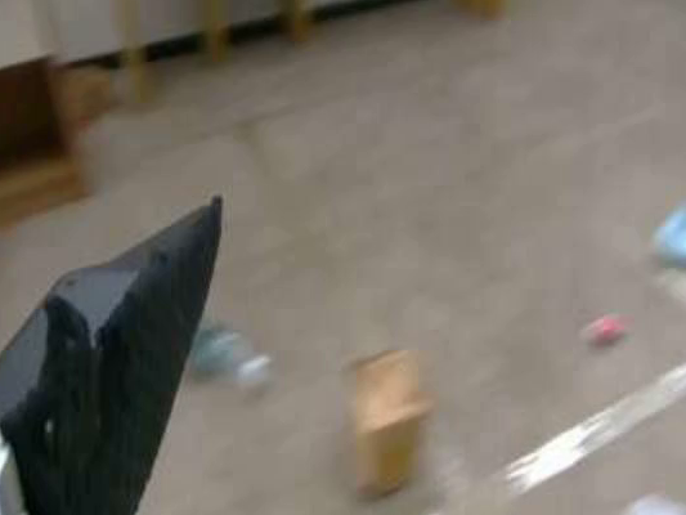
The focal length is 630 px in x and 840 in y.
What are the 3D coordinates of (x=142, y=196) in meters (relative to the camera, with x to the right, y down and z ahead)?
(-0.489, -0.116, 1.612)

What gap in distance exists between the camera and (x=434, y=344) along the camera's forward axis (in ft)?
3.485

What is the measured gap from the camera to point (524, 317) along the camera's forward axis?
1079 millimetres

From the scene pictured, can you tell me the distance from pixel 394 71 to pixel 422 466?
1392 millimetres

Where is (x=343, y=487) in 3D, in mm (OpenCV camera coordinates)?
(3, 236, 873)

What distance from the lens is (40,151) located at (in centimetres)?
170.8

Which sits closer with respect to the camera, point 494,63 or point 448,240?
point 448,240

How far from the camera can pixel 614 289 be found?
3.616 ft

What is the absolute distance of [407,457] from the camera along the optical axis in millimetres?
857

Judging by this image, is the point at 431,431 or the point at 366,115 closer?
the point at 431,431

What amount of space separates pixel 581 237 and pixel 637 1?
1.567 metres

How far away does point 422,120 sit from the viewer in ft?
5.807

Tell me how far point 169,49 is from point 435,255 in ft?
5.185

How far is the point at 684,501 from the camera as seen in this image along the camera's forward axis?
0.766 metres

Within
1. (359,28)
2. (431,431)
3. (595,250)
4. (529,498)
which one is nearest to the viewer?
(529,498)

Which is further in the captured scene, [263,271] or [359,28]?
[359,28]

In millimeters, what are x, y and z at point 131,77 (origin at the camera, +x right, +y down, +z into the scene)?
(-676, -441, 2110)

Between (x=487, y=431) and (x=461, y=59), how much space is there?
1.405 m

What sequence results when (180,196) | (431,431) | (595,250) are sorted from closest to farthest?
(431,431), (595,250), (180,196)

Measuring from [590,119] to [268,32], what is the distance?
1388 millimetres

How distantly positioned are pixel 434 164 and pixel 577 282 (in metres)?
0.520

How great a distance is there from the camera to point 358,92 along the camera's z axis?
1.976 meters

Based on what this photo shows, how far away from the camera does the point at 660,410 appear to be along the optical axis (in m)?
0.879
